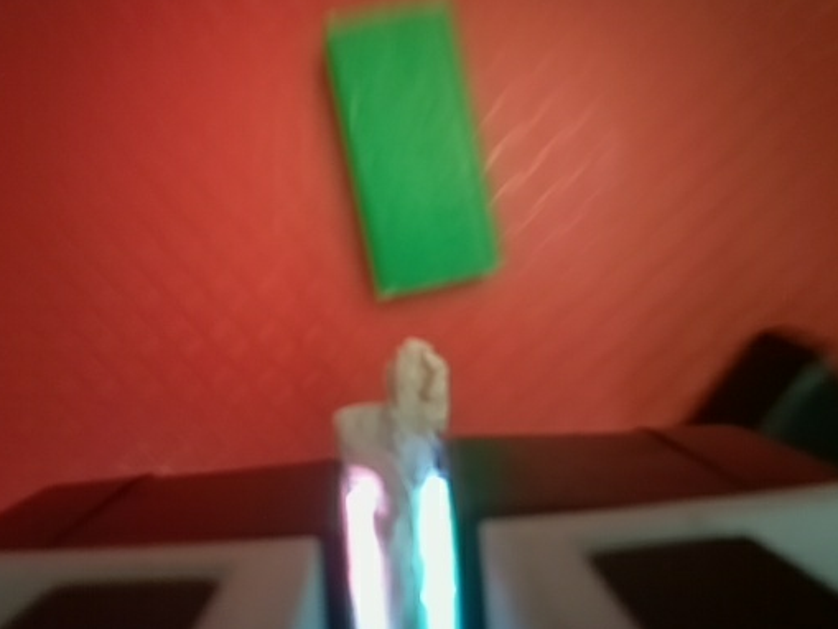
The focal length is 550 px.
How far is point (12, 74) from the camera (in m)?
0.136
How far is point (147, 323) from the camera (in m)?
0.143
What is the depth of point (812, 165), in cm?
14.3
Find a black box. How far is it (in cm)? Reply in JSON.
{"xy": [804, 402], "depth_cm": 12.2}
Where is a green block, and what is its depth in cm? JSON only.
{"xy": [407, 149], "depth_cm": 12.7}
